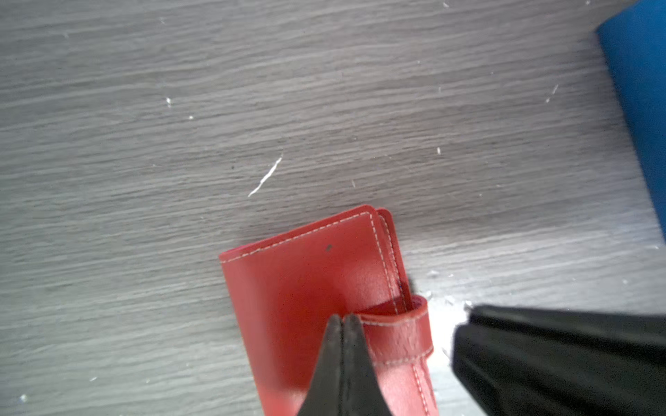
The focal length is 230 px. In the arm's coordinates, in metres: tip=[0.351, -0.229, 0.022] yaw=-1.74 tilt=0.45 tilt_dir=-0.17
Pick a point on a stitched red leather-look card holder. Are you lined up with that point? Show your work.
Stitched red leather-look card holder: pixel (327, 269)
Going straight down, the gripper lands at: (335, 317)
Gap right in the picture ≈ -0.003 m
Gap up in the picture ≈ 0.026 m
Picture right, in the arm's axes = (cos(yaw), sin(yaw)) = (cos(-1.74), sin(-1.74)) = (-0.168, -0.986)
Picture up, in the arm's axes = (-sin(yaw), cos(yaw)) = (0.986, -0.168)
Move = gap right × picture right + gap up × picture up = -0.003 × (-0.168, -0.986) + 0.026 × (0.986, -0.168) = (0.026, -0.001) m
New position = tip + move = (0.351, -0.229) + (0.026, -0.001) = (0.377, -0.230) m
Length of the move = √(0.026² + (-0.001)²) = 0.026 m
Lined up (within 0.02 m)? 0.026 ≥ 0.02, so no
